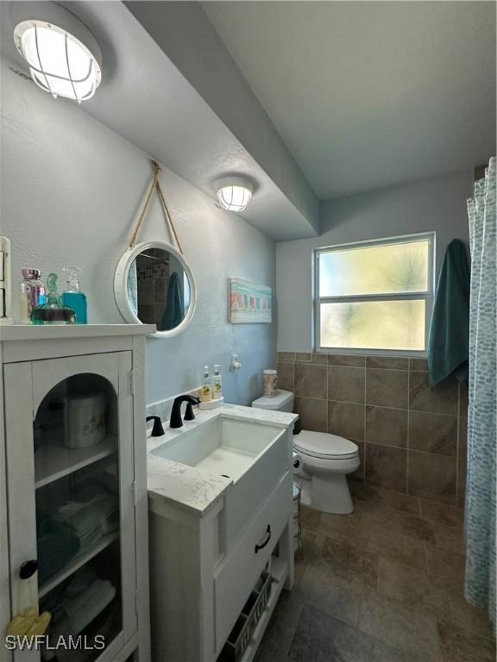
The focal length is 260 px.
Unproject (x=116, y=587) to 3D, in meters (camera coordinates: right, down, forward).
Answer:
(-0.37, 0.71, 0.72)

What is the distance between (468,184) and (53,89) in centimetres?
242

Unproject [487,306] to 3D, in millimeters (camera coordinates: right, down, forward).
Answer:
(1180, -121, 1284)

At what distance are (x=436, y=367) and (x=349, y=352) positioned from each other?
63cm

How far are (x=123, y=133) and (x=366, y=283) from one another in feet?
6.50

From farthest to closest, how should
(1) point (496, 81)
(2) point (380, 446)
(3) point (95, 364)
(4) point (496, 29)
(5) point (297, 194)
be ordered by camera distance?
(2) point (380, 446), (5) point (297, 194), (1) point (496, 81), (4) point (496, 29), (3) point (95, 364)

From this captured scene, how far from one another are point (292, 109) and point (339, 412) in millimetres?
2146

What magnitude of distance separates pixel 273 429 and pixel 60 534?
85 centimetres

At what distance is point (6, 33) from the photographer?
71 cm

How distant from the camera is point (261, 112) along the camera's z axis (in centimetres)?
130

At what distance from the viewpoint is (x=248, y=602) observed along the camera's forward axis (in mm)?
1082

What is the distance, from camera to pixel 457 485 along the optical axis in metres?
1.90

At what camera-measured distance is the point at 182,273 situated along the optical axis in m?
1.38

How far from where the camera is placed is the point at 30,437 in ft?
1.72

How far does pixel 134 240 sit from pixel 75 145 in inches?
14.3

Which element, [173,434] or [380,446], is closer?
[173,434]

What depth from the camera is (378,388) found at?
7.02 feet

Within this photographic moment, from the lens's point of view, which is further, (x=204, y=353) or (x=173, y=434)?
(x=204, y=353)

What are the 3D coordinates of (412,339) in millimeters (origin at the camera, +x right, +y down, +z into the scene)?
(1328, 66, 2105)

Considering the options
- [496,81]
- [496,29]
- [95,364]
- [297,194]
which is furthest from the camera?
[297,194]

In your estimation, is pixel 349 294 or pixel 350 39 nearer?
pixel 350 39

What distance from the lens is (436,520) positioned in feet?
5.91

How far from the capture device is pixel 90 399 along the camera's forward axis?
688mm
